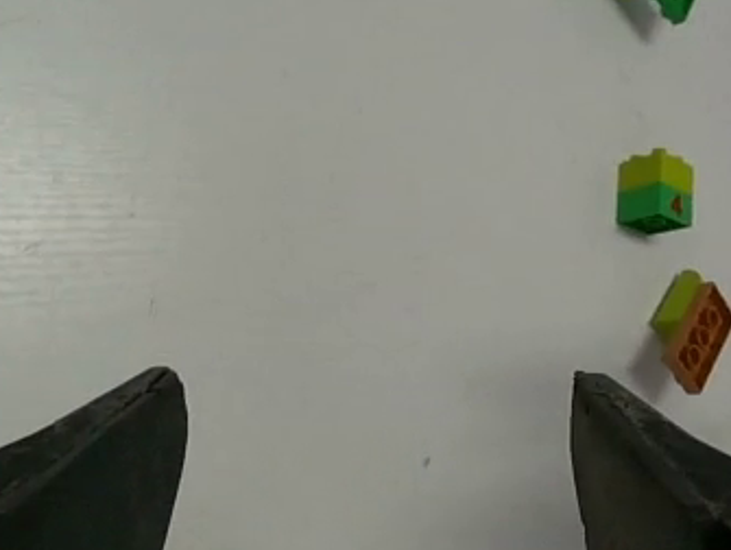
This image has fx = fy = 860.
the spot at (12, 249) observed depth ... 31.0cm
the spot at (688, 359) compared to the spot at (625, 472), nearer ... the spot at (625, 472)
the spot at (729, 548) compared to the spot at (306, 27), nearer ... the spot at (729, 548)
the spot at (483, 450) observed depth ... 42.6cm
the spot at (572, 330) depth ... 47.5cm
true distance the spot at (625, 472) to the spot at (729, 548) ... 3.5cm
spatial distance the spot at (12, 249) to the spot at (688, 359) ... 36.1cm
